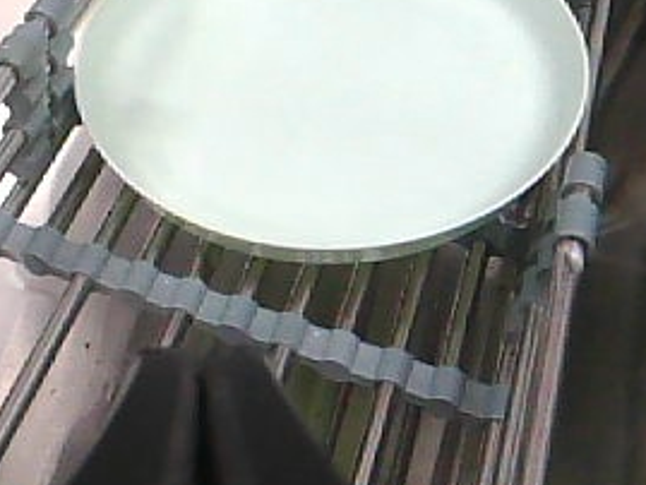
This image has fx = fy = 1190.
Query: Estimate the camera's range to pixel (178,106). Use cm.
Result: About 41.5 cm
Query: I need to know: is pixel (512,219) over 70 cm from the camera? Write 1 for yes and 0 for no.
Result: 0
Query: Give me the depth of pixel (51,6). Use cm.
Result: About 37.4 cm
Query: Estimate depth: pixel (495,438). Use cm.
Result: About 31.8 cm
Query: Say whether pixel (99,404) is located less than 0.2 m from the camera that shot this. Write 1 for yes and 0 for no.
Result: 0
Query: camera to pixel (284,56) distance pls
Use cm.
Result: About 43.6 cm
